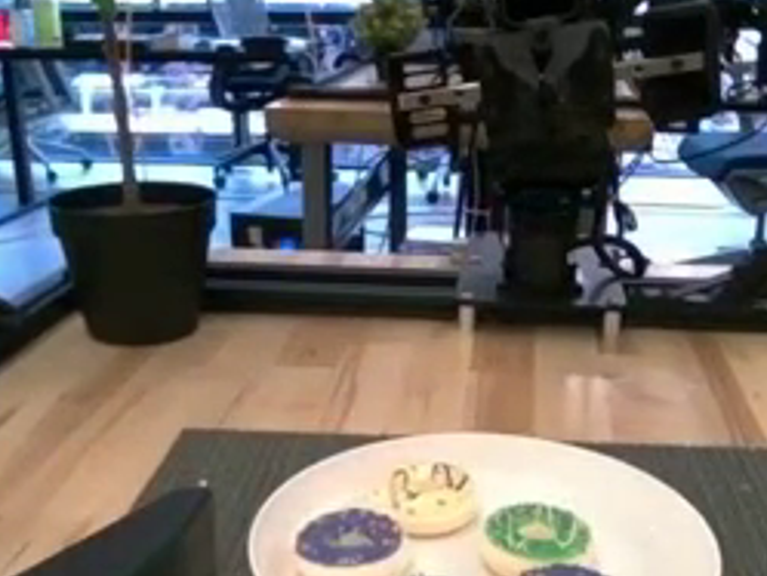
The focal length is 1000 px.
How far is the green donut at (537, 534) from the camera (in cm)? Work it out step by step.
Actual size: about 4.4 cm
Edge pixels: (488, 532), (589, 532)
Apparent size = 589 - 488 = 101 px
Depth = focal length * actual size / apparent size = 1000 * 4.4 / 101 = 43.6 cm
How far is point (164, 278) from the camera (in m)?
0.701
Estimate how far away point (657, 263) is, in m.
0.827
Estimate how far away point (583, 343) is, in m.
0.724
